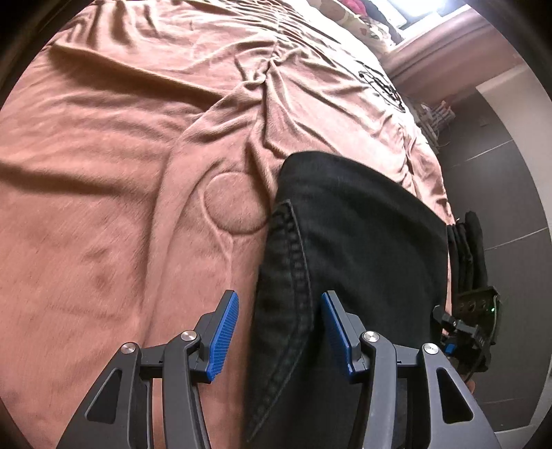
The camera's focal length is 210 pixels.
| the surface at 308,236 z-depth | 5.0 inches. |
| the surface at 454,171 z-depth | 46.1 inches. |
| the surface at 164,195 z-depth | 4.9 inches. |
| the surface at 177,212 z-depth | 5.0 inches. |
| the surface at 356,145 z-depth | 11.2 inches. |
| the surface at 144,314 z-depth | 4.0 inches. |
